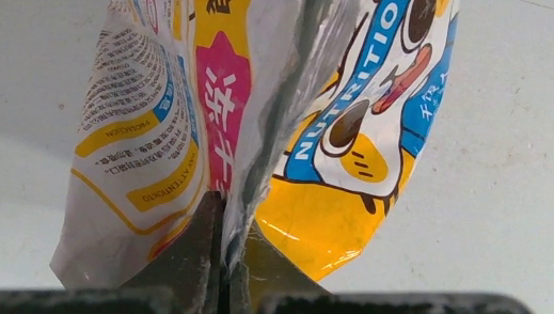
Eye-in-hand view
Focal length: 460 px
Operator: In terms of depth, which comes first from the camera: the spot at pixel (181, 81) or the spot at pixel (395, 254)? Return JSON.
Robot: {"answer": "spot at pixel (181, 81)"}
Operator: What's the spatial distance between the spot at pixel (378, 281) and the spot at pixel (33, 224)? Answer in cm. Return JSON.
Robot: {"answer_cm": 28.3}
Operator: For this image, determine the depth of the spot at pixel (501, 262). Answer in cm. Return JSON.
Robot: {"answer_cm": 37.0}
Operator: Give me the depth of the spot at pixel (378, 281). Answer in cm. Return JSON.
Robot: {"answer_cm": 37.0}
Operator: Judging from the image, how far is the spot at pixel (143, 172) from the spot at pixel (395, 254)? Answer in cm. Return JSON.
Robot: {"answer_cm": 25.5}
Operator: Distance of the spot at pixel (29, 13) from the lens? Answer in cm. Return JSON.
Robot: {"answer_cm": 34.4}
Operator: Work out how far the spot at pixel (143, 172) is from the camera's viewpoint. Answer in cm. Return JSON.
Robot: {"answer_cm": 16.8}
